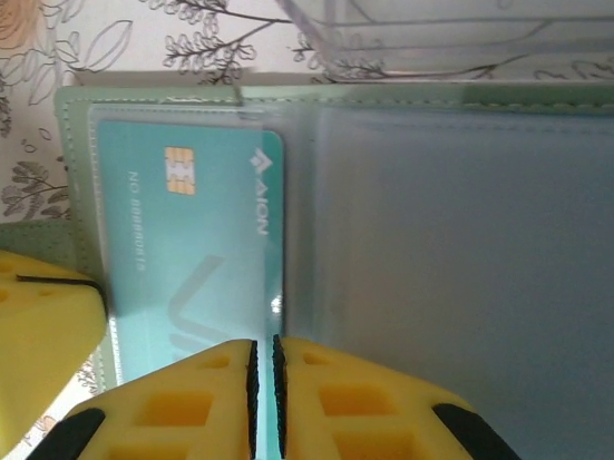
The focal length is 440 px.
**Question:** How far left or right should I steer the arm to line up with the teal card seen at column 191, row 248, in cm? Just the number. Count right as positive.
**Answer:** -1.8

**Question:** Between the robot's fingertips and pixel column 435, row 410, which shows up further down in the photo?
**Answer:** pixel column 435, row 410

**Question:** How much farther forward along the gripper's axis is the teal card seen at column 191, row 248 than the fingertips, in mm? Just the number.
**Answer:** 22

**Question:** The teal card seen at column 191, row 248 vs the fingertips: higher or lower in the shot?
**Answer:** higher

